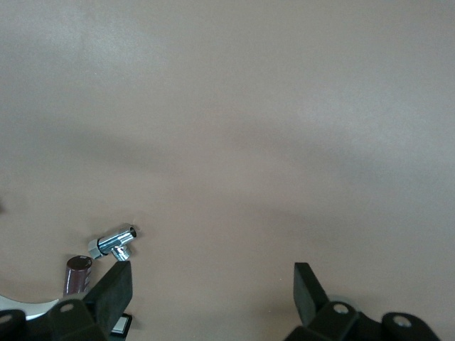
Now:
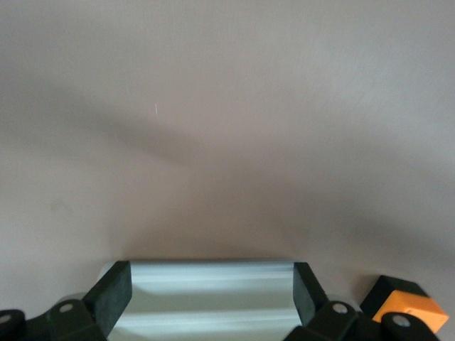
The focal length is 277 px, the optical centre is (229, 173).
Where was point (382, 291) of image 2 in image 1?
out of view
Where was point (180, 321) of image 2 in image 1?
out of view
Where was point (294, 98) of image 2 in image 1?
[407, 264]
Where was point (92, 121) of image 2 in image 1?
[252, 301]
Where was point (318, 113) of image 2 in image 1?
[427, 270]
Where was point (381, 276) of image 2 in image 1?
out of view
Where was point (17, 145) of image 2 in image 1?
[195, 325]
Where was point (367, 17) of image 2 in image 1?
out of view
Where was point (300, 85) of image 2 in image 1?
[411, 255]
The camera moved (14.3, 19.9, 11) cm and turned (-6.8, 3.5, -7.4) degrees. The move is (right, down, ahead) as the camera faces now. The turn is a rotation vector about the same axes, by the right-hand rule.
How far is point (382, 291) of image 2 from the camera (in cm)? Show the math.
In image 1: out of view, so can't triangulate
Estimated depth ≈ 42.5 cm
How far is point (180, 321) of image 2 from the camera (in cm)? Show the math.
In image 1: out of view, so can't triangulate
Estimated depth ≈ 31.5 cm
